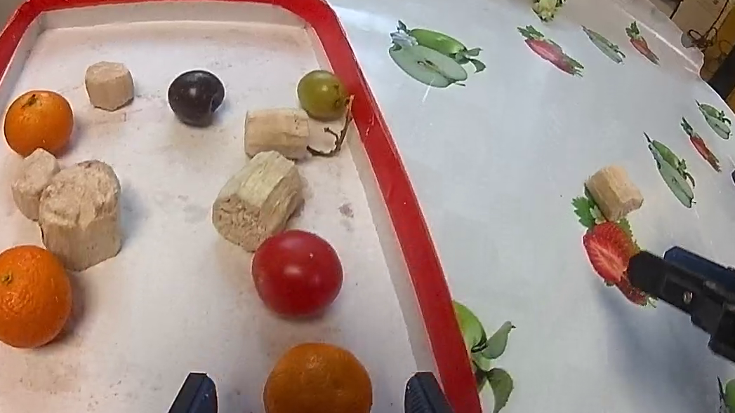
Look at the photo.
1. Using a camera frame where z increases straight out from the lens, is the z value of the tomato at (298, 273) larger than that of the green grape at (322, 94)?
No.
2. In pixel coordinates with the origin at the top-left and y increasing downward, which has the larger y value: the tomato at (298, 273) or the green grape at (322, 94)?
The tomato.
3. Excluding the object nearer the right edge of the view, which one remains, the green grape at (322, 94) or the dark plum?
The dark plum.
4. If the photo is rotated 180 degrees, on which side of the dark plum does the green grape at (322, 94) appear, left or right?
Left.
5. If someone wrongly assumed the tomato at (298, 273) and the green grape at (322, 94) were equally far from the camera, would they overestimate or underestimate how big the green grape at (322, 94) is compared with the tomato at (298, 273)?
Underestimate.
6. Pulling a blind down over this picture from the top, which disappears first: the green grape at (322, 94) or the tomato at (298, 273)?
The green grape.
